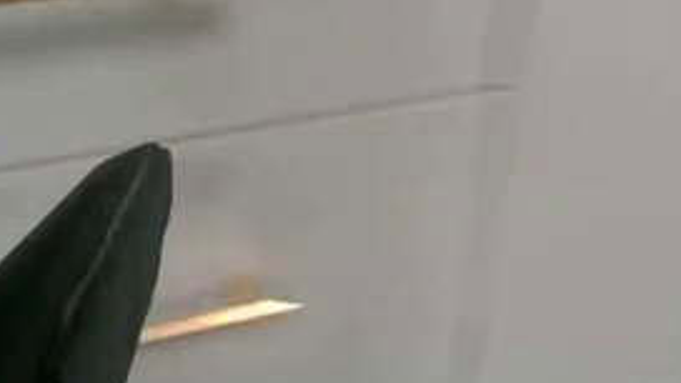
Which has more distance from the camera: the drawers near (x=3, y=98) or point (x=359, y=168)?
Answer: point (x=359, y=168)
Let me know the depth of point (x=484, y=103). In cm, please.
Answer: 48.9
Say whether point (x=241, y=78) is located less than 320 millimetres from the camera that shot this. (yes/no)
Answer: no
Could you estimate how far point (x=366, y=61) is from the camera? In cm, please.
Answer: 44.5
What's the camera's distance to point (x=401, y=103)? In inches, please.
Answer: 18.6
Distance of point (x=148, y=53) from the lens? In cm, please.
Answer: 40.7
